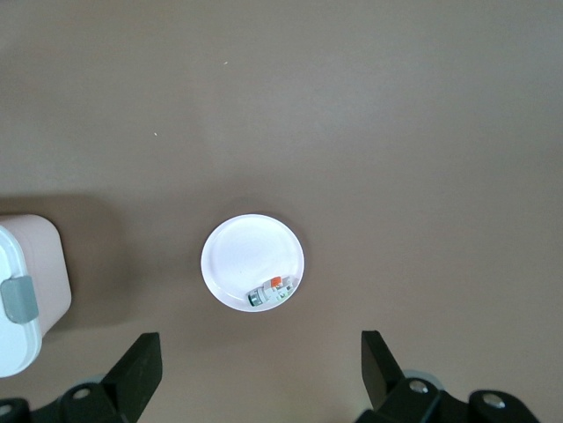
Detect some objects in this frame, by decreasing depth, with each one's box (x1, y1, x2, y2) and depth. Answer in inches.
1. white round plate: [201, 214, 304, 312], 24.4 in
2. small white bottle: [247, 276, 294, 307], 23.8 in
3. white plastic container: [0, 215, 71, 377], 19.8 in

